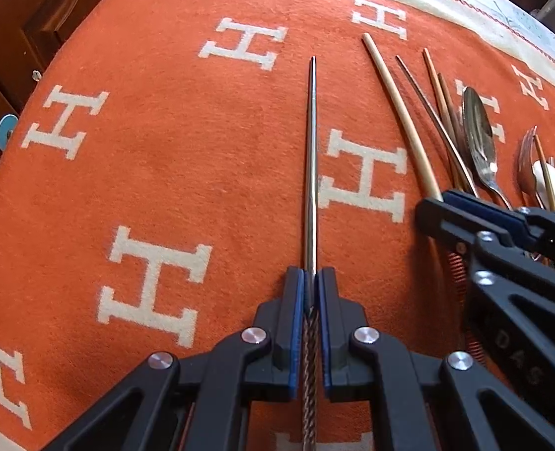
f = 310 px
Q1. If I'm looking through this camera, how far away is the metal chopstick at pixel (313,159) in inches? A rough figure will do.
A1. About 6 inches.

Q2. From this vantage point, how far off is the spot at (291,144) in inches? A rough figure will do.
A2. About 6 inches.

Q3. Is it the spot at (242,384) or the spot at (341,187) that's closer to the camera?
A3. The spot at (242,384).

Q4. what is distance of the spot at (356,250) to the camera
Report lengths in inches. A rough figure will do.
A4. About 5 inches.

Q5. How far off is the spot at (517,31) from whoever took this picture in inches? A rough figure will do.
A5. About 10 inches.

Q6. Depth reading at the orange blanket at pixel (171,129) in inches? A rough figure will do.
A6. About 6 inches.

